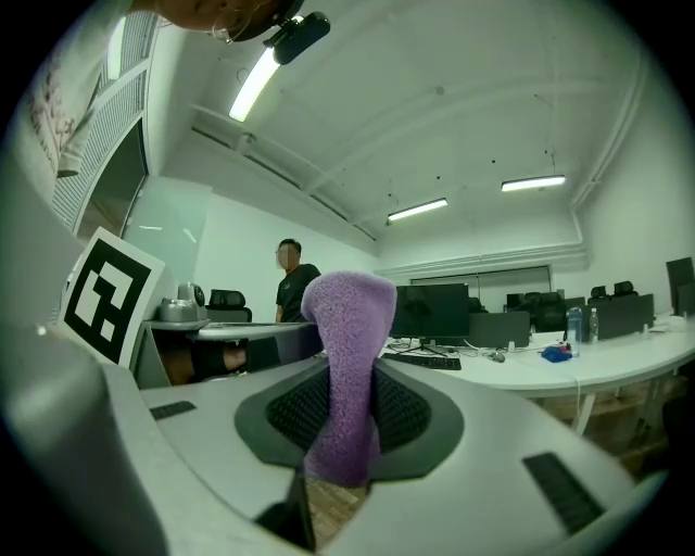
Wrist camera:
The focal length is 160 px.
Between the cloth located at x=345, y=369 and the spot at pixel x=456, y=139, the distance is 3.20 metres.
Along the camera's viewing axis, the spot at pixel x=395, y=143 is 2.14 metres out.
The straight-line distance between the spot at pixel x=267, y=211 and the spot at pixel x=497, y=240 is 4.68 metres.
